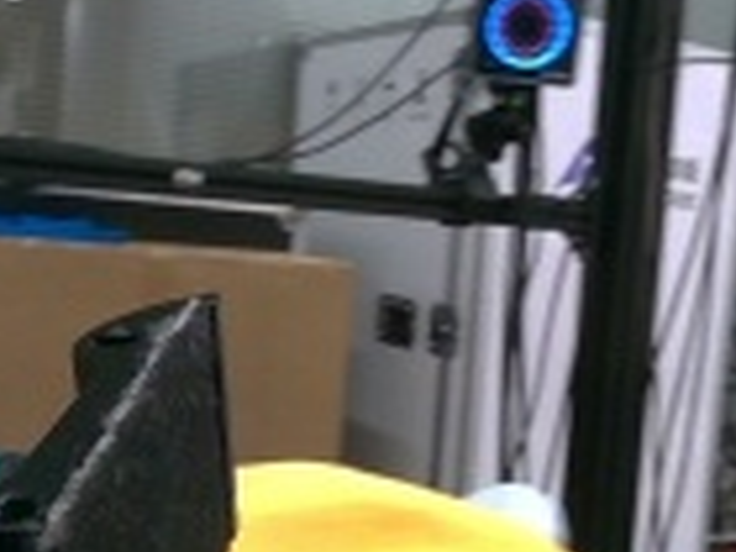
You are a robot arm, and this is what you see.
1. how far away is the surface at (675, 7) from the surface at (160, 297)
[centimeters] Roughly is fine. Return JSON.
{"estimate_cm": 95}
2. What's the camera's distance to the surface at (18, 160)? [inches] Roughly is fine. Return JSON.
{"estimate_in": 45}
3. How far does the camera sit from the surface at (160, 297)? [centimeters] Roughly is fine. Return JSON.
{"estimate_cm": 193}
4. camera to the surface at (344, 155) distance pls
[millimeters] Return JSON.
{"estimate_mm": 2755}
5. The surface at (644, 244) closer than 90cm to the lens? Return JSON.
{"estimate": false}
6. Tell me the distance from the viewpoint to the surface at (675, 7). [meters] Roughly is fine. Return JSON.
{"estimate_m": 1.49}
